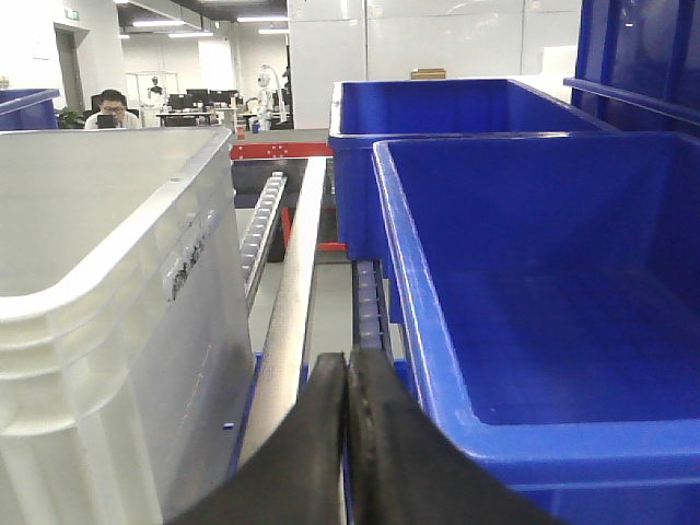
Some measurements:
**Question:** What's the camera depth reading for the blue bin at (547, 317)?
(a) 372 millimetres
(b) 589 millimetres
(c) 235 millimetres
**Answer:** (b)

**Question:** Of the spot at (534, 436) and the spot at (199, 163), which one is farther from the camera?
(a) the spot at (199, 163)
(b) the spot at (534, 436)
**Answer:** (a)

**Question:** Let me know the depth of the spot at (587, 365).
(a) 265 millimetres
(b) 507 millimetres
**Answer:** (b)

